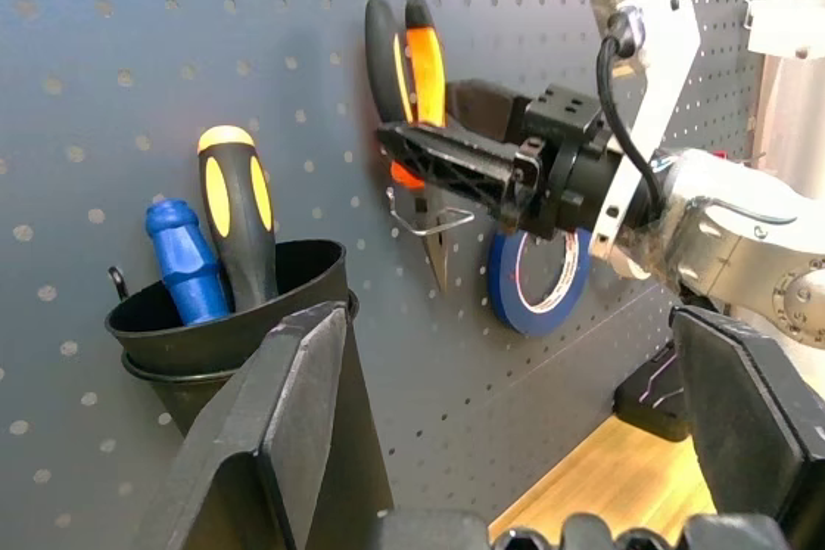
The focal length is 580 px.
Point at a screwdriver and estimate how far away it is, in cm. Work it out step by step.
Pixel: (233, 185)
Edge pixels: (210, 223), (272, 209)
Size in the image = √((272 - 210)² + (223 - 209)²) = 64 px
True size ≈ 2.4 cm
Distance from the camera = focal length × true size / size in the image = 580 × 2.4 / 64 = 21.8 cm
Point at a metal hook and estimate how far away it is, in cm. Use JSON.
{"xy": [450, 210], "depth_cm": 35.7}
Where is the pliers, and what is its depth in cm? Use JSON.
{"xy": [394, 81], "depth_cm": 28.2}
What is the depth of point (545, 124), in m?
0.270
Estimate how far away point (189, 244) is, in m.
0.218
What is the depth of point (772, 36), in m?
0.655
